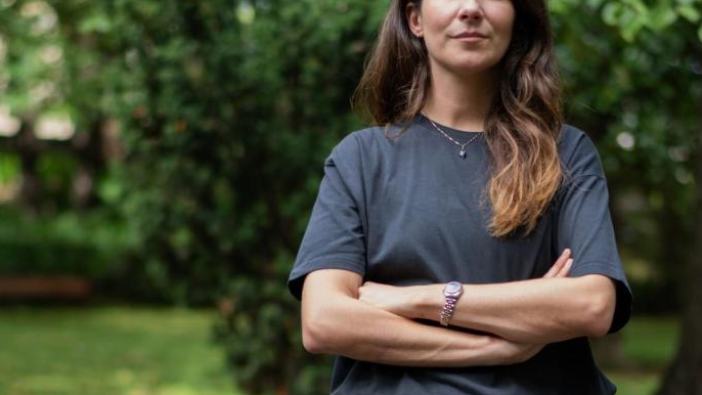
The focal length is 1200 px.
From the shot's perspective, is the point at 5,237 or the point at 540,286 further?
the point at 5,237

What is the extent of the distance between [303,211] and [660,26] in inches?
75.9

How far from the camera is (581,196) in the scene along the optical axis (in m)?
2.55

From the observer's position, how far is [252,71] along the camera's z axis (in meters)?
5.86

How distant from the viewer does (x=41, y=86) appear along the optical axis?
53.9 feet

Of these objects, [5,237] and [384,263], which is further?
[5,237]

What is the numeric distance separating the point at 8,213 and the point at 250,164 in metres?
18.2

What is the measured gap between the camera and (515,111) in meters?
2.64

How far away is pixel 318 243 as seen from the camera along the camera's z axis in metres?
2.58

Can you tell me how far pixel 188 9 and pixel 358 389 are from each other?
372 cm

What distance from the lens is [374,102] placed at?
9.16 ft

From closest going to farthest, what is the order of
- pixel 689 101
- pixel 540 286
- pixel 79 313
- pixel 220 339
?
pixel 540 286
pixel 220 339
pixel 689 101
pixel 79 313

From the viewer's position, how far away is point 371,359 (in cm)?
249

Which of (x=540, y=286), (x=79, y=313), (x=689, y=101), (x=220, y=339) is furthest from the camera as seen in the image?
(x=79, y=313)

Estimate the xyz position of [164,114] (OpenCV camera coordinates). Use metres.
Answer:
(-0.91, -0.41, 5.91)

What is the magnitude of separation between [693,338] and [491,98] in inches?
238

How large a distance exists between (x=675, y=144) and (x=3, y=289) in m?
14.5

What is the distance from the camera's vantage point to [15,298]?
21.5 metres

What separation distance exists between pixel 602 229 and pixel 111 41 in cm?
449

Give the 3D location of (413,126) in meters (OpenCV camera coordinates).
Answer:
(0.14, -0.16, 2.67)

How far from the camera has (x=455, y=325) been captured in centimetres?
247

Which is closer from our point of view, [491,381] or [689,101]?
[491,381]

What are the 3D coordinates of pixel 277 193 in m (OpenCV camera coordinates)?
(-0.37, -0.02, 6.03)
